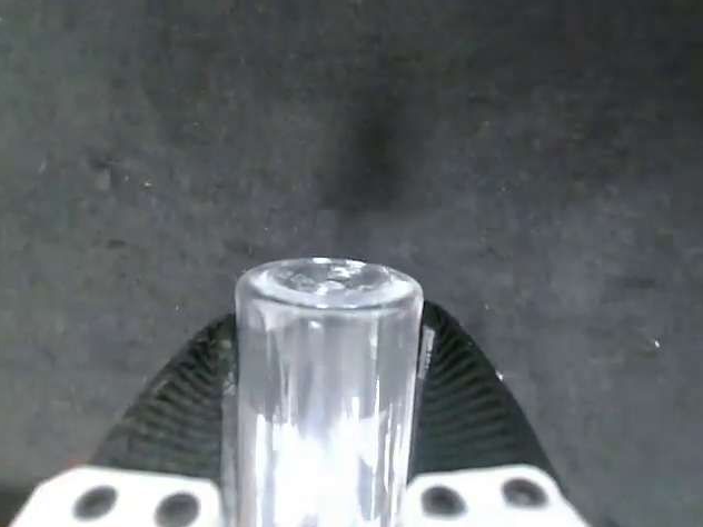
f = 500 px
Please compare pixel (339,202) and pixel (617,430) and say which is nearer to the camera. For pixel (339,202) versus pixel (617,430), closer to the camera is pixel (339,202).
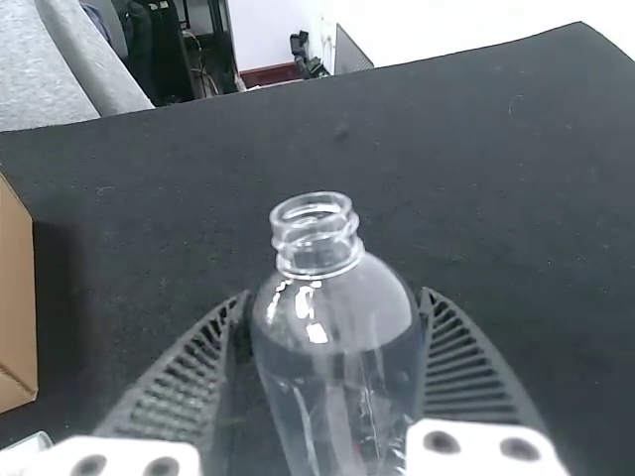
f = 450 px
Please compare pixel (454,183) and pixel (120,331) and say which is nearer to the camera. For pixel (454,183) versus pixel (120,331), closer to the camera is pixel (120,331).
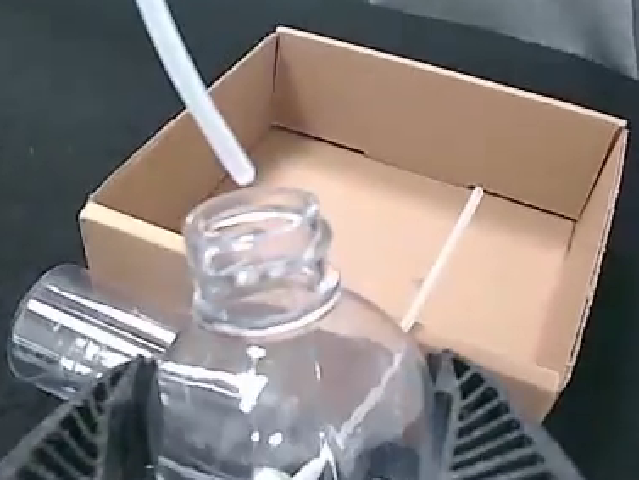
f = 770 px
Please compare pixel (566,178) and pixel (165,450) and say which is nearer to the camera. For pixel (566,178) versus pixel (165,450), closer to the camera is pixel (165,450).
